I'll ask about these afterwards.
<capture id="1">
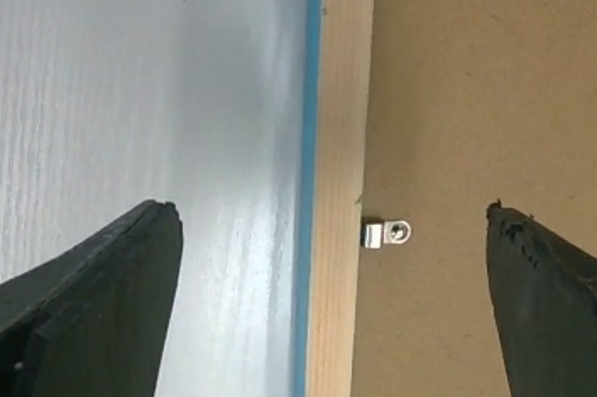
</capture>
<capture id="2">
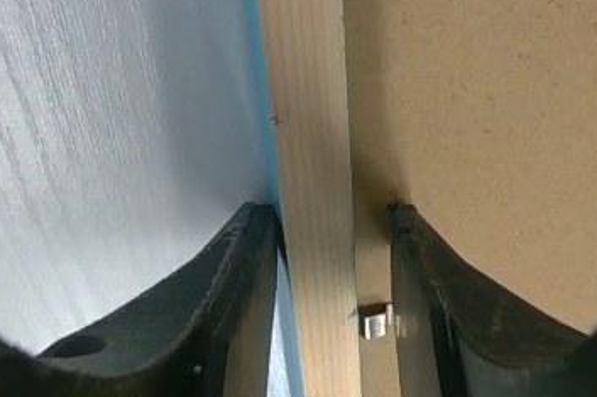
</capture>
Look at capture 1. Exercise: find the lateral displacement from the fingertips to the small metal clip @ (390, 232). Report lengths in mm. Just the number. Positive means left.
-18
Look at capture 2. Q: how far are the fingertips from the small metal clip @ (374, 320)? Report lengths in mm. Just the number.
32
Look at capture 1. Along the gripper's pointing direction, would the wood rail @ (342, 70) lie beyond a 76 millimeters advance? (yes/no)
no
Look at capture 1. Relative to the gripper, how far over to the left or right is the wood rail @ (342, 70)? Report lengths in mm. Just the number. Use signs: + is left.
-3
